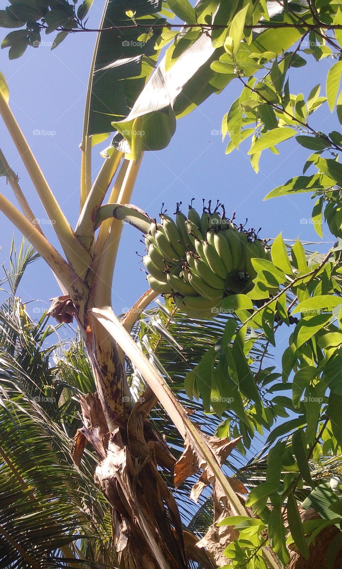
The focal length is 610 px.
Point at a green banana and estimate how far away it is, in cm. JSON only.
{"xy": [213, 257], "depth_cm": 181.4}
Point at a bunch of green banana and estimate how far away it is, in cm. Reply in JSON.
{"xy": [201, 260], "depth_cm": 184.4}
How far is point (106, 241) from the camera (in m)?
2.533
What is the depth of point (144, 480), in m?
2.091
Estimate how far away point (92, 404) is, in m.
2.328
